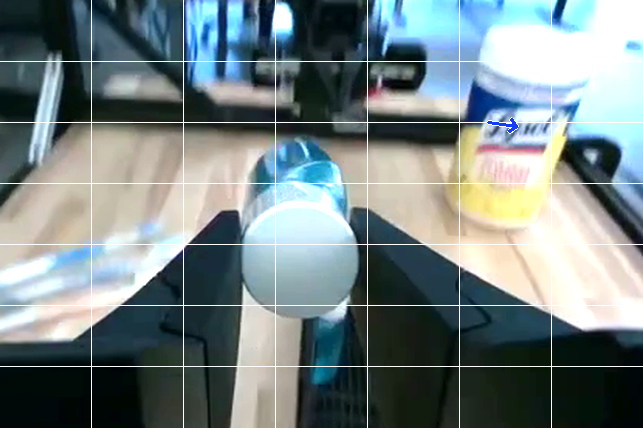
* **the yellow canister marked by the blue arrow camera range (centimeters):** 51.4
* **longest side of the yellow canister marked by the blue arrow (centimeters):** 22.5
